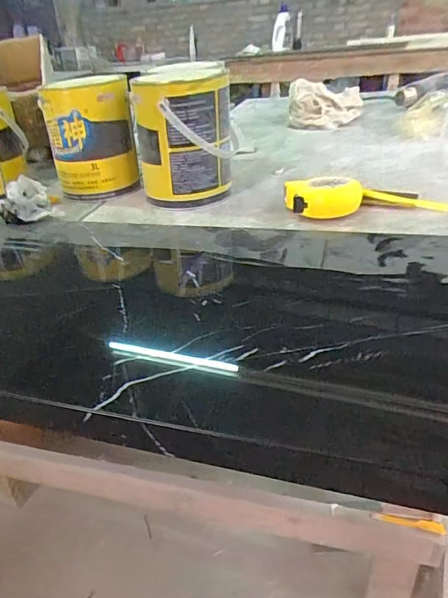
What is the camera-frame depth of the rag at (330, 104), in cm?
107.2
